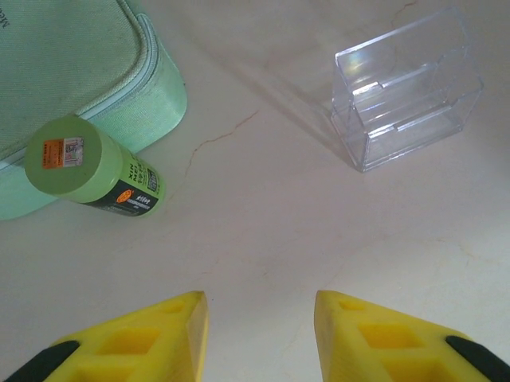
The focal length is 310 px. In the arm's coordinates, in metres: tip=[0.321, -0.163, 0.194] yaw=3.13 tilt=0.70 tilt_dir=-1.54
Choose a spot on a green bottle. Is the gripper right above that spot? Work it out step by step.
Green bottle: at (88, 167)
Spot straight below the gripper: (268, 283)
Error right in the picture ≈ -0.101 m
Error up in the picture ≈ 0.070 m
Picture right, in the arm's axes = (cos(yaw), sin(yaw)) = (cos(3.13), sin(3.13)) = (-1.000, 0.012)
Picture up, in the arm's axes = (-sin(yaw), cos(yaw)) = (-0.012, -1.000)
Move = error right * picture right + error up * picture up = -0.101 * (-1.000, 0.012) + 0.070 * (-0.012, -1.000) = (0.100, -0.071) m
New position = tip + move = (0.321, -0.163) + (0.100, -0.071) = (0.421, -0.234) m
Distance to move = sqrt(0.100^2 + (-0.071)^2) = 0.123 m
Lined up (within 0.02 m)? 0.123 >= 0.02, so no
